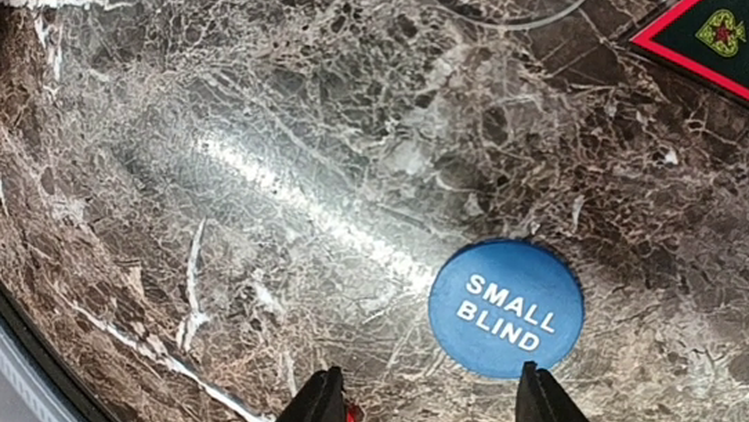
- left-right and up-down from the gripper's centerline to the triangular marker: Right 3.2in; up 2.8in.
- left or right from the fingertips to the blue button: Right.
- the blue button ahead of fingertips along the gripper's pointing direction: 1.7in.
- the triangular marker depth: 4.1in.
